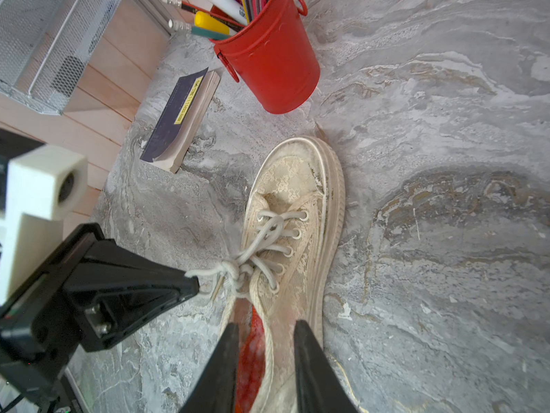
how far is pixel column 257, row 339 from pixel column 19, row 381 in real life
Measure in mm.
142 millimetres.
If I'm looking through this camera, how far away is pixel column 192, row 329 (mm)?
286 millimetres.
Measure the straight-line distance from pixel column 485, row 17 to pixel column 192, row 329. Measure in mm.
440 millimetres.
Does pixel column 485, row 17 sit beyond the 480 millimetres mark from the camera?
No.
